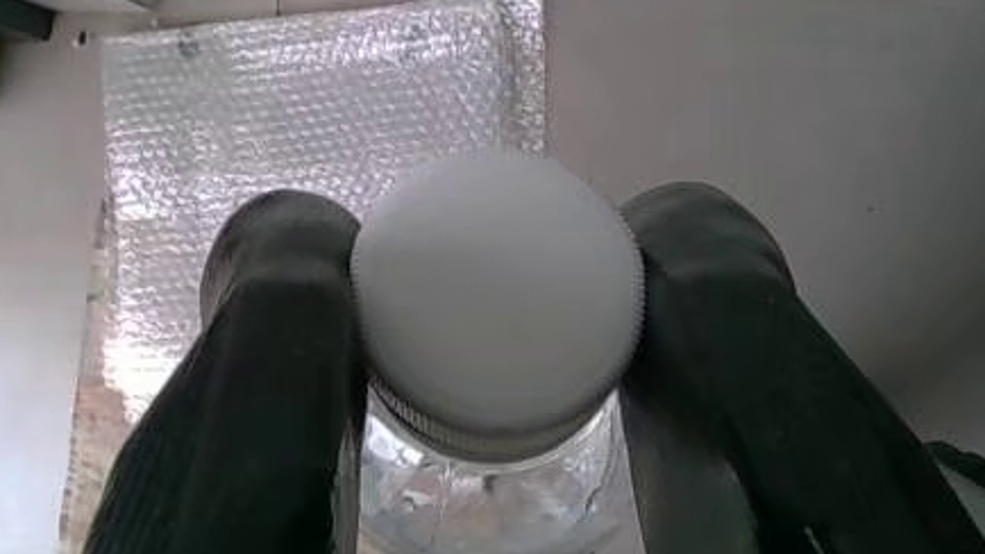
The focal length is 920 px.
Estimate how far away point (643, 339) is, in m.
0.081
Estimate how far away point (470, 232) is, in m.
0.084
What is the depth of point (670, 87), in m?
0.613
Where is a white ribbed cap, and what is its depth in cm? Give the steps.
Pixel: (495, 269)
Opposite edges: (478, 156), (527, 454)
Apparent size = sqrt((527 - 478)^2 + (454 - 156)^2) = 302 px
Actual size ≈ 2.8 cm
Distance from the camera = focal length * actual size / apparent size = 920 * 2.8 / 302 = 8.5 cm
